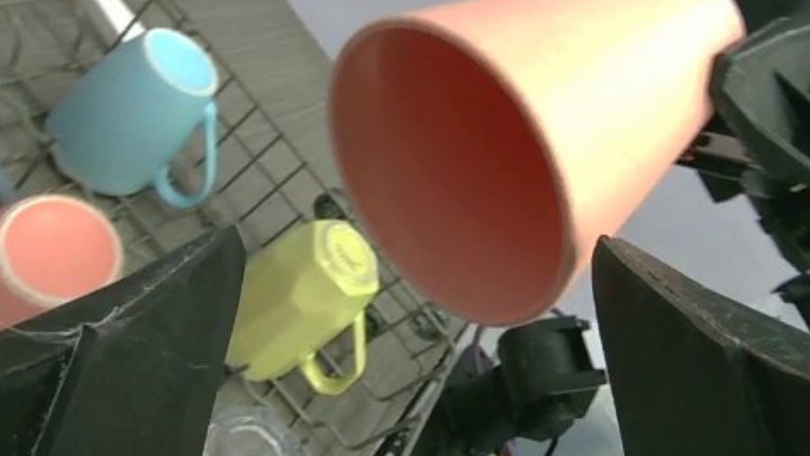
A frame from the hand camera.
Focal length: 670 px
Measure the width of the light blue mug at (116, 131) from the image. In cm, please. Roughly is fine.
12 centimetres.

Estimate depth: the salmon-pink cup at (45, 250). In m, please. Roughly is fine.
0.29 metres.

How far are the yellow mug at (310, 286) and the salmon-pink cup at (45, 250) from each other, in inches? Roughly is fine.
7 inches.

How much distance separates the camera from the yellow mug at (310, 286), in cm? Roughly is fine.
42 centimetres.

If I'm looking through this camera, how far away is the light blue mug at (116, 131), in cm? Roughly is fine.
43 centimetres.

